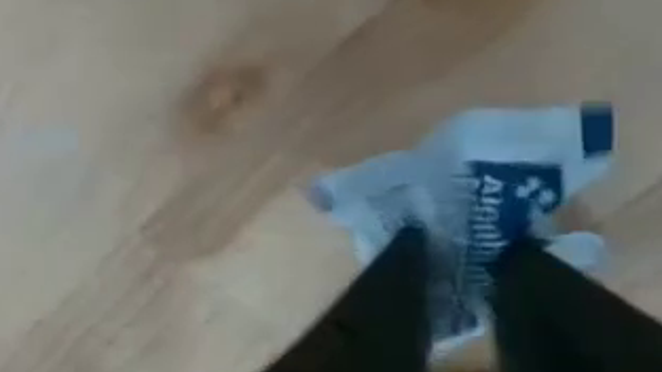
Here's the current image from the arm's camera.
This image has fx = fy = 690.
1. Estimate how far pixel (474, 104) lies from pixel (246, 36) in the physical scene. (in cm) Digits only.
3.2
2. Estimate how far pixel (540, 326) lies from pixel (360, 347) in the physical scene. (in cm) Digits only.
2.2
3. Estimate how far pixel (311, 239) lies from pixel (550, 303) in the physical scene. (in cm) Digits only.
4.2
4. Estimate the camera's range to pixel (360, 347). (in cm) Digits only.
6.9
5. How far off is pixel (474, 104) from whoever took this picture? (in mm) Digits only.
92
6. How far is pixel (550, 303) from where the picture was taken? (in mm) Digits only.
77
